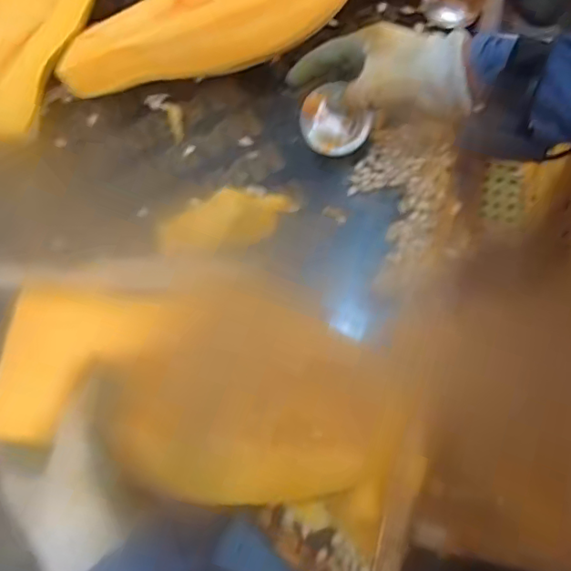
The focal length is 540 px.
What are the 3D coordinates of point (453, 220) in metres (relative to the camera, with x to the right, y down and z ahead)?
(0.147, -0.059, 0.455)

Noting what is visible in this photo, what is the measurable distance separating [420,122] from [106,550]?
408 millimetres

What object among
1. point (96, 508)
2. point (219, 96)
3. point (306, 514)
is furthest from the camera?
point (219, 96)

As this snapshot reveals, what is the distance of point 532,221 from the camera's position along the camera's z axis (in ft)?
2.17

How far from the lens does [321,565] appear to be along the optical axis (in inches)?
17.32

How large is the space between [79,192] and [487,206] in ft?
1.82

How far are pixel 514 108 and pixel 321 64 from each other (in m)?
0.19

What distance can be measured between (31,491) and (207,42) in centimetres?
37.6

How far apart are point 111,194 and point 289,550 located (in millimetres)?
350

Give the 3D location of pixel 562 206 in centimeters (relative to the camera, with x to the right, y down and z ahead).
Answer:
(34.8, -10.2, 63.5)

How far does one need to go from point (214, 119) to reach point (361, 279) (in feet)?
0.74

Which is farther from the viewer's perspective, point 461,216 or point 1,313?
point 1,313

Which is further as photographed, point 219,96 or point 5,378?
point 219,96

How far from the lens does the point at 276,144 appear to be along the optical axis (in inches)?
20.83

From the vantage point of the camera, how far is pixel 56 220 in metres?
0.55

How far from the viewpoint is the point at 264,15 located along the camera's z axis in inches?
18.98

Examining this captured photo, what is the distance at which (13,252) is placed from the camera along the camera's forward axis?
0.54m

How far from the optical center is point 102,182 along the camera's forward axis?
0.55 m

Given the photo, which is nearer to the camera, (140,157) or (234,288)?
(234,288)

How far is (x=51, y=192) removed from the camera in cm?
55.6

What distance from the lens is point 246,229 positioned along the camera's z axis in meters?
0.50

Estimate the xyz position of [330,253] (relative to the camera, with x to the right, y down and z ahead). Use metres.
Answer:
(0.043, -0.034, 0.498)

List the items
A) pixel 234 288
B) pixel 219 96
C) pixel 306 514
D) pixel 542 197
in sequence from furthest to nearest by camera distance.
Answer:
pixel 542 197 > pixel 219 96 > pixel 234 288 > pixel 306 514
